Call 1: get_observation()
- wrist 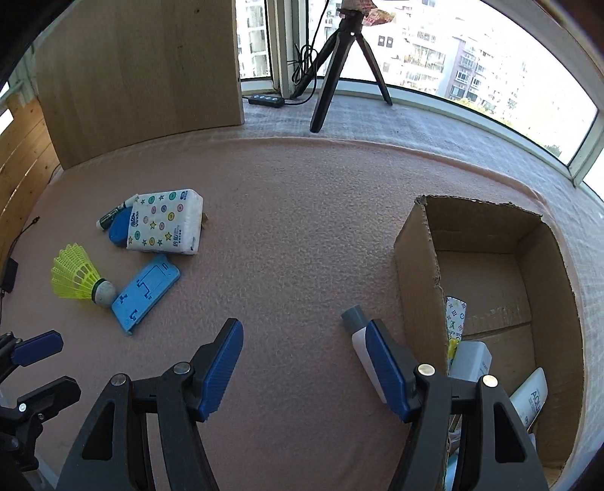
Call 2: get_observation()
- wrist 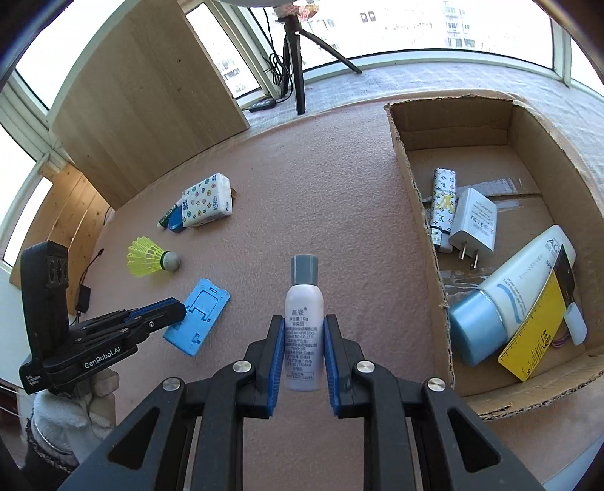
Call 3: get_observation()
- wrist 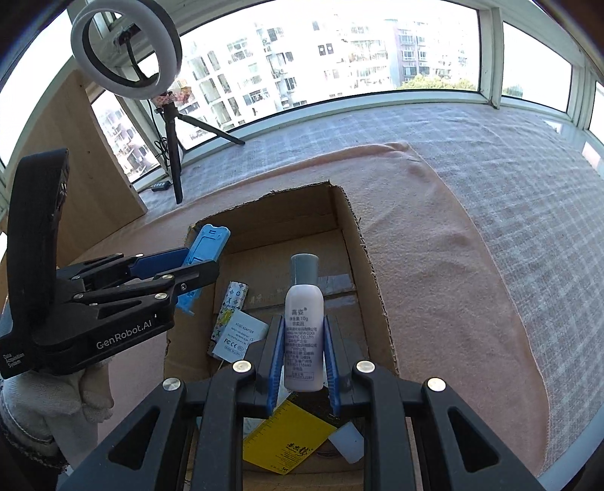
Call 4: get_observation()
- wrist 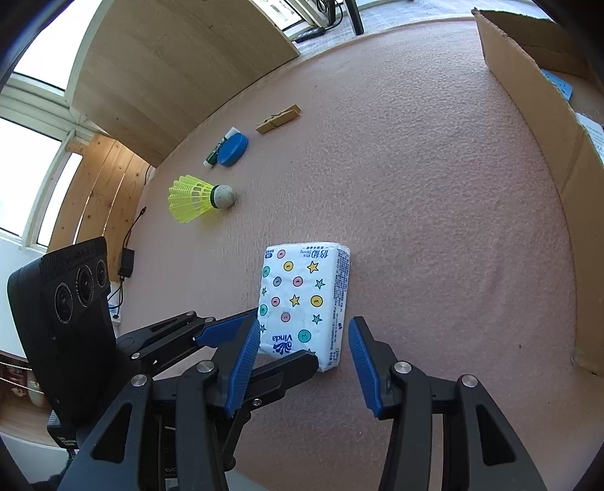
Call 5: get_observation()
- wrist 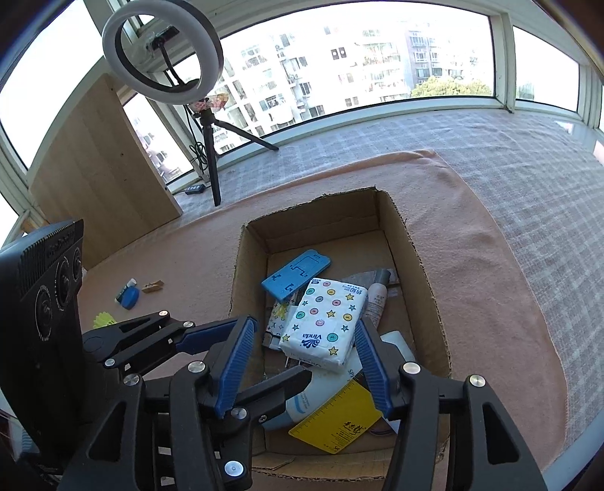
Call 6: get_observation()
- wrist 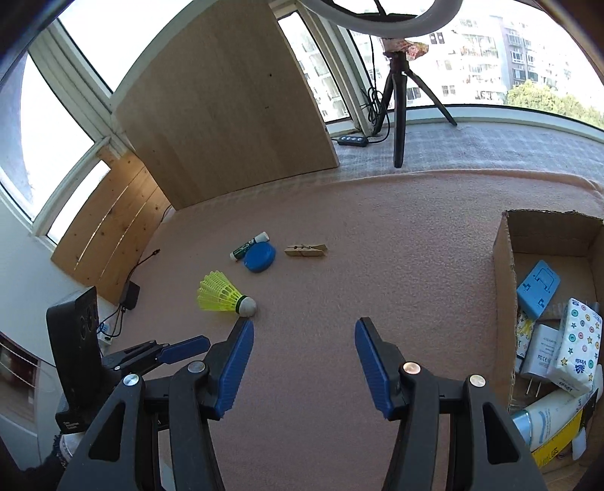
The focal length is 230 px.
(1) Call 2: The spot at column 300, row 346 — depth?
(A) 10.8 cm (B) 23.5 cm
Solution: (A)
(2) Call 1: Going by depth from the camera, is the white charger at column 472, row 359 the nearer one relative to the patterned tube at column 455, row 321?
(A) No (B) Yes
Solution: (B)
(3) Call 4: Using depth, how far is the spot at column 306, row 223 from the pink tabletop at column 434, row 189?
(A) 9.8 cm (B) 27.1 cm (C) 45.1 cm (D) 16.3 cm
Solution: (A)
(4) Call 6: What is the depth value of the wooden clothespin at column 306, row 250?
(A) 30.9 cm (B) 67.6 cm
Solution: (A)
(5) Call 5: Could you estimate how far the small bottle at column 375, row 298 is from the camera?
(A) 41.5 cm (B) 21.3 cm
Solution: (B)
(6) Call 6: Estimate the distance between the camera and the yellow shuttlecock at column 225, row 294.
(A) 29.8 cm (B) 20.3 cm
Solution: (A)
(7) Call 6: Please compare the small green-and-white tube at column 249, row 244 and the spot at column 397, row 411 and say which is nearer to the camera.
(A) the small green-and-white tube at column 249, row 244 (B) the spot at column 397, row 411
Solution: (B)
